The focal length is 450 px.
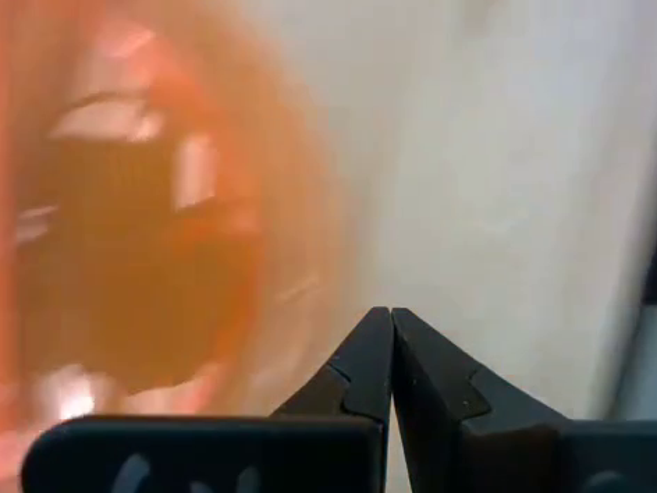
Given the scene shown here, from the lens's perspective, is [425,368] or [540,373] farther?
[540,373]

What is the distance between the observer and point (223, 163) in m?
0.12

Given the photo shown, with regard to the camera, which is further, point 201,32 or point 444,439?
point 201,32

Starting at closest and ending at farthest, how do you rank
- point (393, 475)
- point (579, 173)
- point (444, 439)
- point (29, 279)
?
point (444, 439)
point (29, 279)
point (393, 475)
point (579, 173)

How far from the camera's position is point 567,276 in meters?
0.18

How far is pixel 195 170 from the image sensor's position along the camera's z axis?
0.383 ft

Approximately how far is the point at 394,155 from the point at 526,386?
112mm

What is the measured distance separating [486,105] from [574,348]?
0.372 ft

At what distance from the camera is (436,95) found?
0.473ft

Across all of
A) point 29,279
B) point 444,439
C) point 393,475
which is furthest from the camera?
point 393,475

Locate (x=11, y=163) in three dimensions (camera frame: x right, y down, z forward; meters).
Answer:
(-0.072, -0.019, 0.106)

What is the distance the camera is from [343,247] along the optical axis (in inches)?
5.37

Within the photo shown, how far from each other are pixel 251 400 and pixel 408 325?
61mm

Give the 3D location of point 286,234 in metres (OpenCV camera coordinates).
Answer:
(-0.012, -0.003, 0.128)

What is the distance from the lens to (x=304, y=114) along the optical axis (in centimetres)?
12.6

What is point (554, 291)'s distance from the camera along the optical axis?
0.18m

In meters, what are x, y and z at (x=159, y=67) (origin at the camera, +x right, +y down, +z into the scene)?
(-0.040, -0.043, 0.110)

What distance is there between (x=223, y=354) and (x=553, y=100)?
0.15 metres

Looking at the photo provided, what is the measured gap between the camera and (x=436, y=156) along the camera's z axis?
0.15 m

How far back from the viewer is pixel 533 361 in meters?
0.18

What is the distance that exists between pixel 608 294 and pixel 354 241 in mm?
134

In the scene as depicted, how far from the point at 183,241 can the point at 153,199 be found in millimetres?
12
